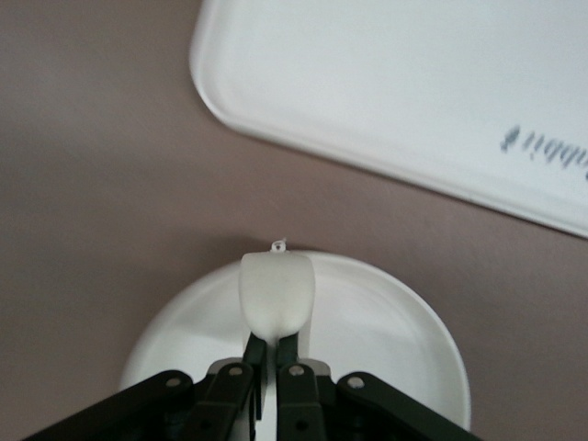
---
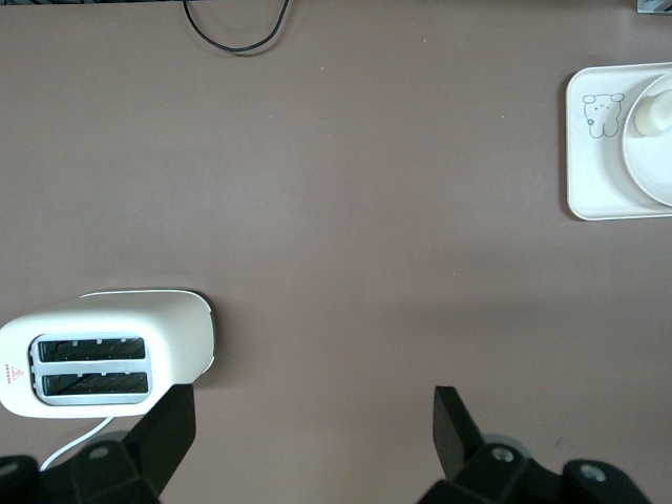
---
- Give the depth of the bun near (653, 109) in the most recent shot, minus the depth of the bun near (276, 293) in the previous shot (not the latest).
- 422 millimeters
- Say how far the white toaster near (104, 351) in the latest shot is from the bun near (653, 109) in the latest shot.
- 814 millimeters
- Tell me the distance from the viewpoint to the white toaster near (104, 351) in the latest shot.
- 524 millimeters
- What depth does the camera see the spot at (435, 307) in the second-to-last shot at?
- 226 millimeters
